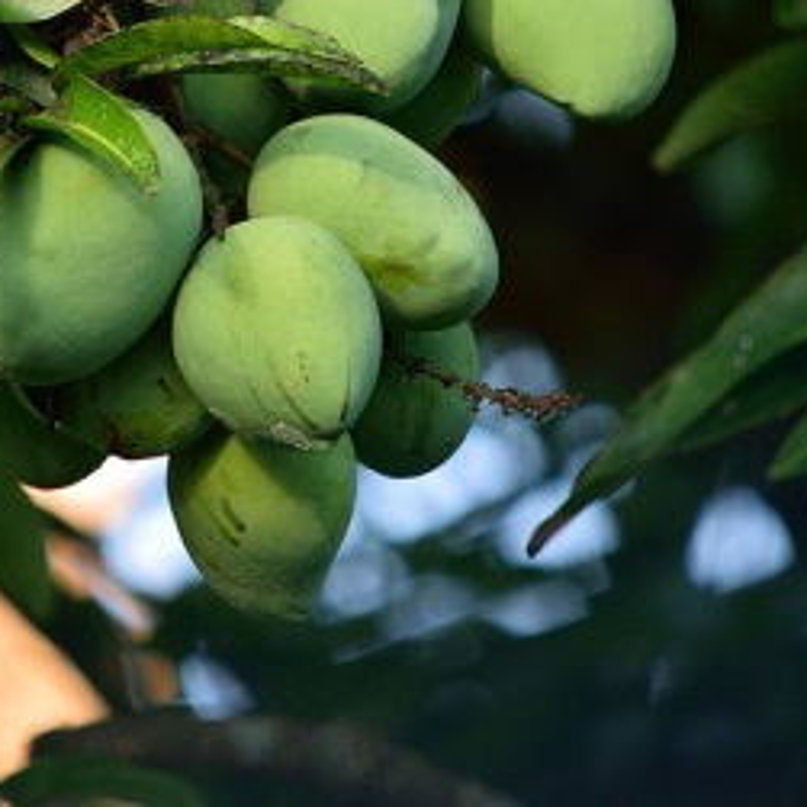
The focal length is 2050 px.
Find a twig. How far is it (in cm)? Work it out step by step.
Position in the image: (490, 393)
Edges: (387, 358), (570, 409)
Size in the image = sqrt((570 - 387)^2 + (409 - 358)^2) = 190 px
Physical size ≈ 7.3 cm
Distance from the camera = focal length * physical size / size in the image = 2050 * 7.3 / 190 = 78.8 cm
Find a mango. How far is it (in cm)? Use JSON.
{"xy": [78, 258], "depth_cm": 73.5}
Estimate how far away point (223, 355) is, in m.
0.754
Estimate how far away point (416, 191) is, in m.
0.783
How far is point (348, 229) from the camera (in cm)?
78.3
